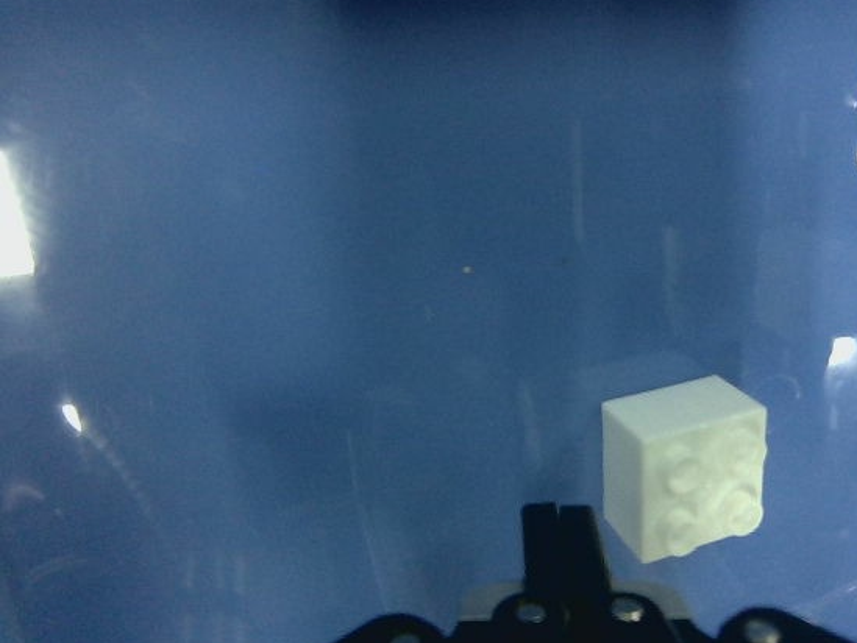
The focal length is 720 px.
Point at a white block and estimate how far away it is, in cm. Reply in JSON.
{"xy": [684, 445], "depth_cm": 15.6}
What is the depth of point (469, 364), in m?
0.15
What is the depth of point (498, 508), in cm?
16.8
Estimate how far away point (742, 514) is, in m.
0.17
